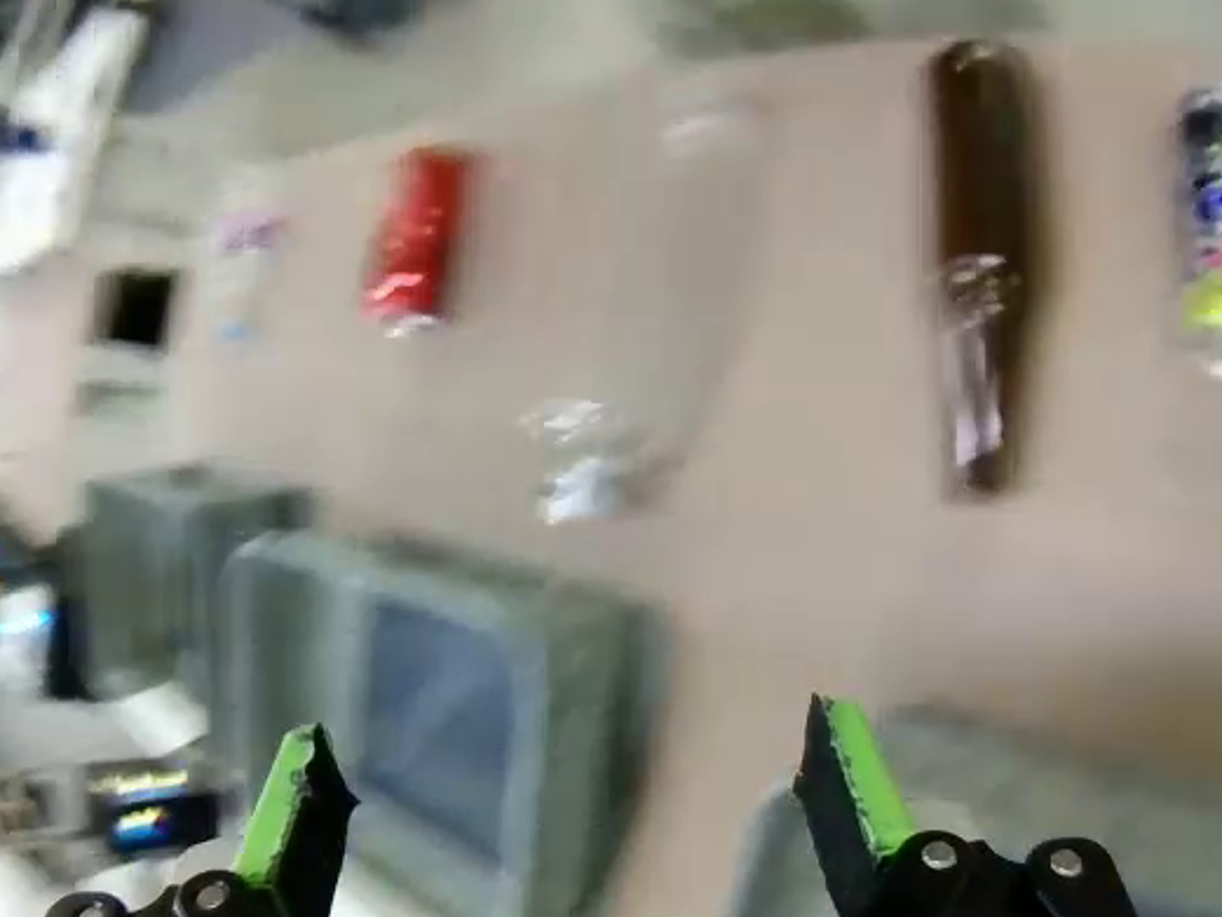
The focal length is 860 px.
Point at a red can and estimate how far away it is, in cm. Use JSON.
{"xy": [416, 235], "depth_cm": 55.7}
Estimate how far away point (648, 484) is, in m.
0.465
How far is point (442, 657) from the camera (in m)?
0.560
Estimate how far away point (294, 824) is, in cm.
11.7
